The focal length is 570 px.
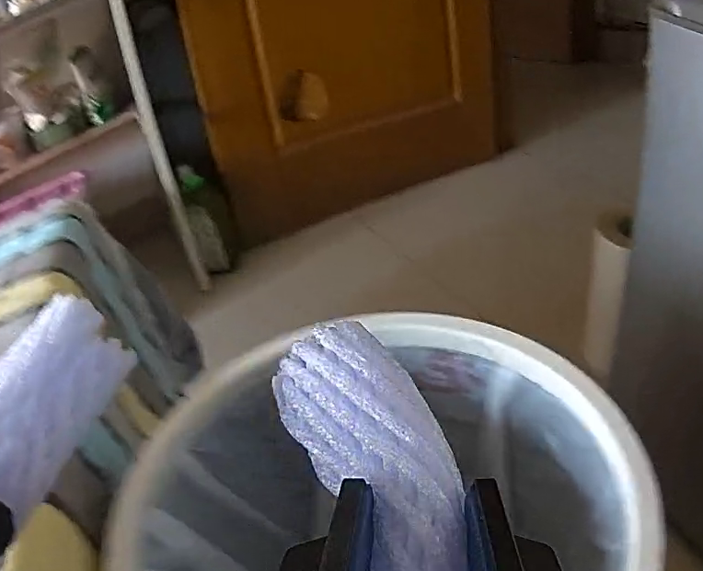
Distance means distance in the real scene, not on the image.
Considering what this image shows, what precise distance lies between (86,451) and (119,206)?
124.0 centimetres

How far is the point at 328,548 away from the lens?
92 mm

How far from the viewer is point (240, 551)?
306 millimetres

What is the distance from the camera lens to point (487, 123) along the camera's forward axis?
152.3cm

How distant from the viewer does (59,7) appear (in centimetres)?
90.1

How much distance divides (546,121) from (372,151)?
797mm

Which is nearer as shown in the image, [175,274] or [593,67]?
[175,274]

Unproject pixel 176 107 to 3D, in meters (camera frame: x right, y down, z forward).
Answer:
(-0.405, -0.415, 1.219)

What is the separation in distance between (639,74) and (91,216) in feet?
8.569

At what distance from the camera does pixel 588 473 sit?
0.245 m

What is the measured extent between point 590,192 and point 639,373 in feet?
3.078

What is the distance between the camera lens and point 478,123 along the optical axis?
1.510 m

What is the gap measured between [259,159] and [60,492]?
114.1 cm

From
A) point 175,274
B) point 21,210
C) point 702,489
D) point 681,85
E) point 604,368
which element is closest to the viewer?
point 681,85

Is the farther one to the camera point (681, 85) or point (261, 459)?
point (681, 85)

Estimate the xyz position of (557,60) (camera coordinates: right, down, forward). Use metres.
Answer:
(0.986, -1.156, 2.550)

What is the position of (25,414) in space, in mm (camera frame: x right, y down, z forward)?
(-96, 34, 142)

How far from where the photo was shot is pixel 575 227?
4.143ft

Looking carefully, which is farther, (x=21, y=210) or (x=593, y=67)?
(x=593, y=67)

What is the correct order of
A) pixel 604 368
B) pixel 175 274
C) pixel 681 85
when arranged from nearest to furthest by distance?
pixel 681 85
pixel 604 368
pixel 175 274

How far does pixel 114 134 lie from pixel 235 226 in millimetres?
395

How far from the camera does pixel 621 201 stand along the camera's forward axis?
133.7cm

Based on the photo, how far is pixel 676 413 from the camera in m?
0.537
